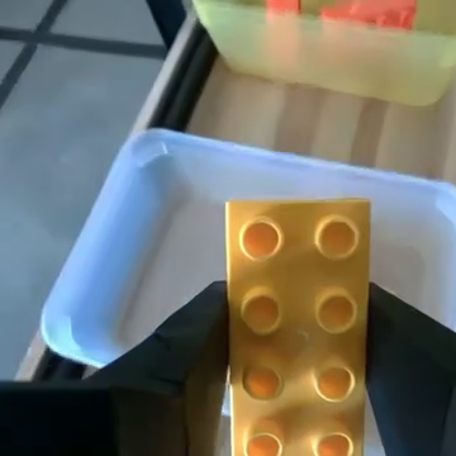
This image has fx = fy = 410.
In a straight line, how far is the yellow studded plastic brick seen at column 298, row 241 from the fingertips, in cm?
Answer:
roughly 2.6 cm
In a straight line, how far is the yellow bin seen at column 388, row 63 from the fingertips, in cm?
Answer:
roughly 21.0 cm
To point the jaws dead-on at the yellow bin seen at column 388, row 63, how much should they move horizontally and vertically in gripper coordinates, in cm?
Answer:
7.3 cm right; 6.7 cm up
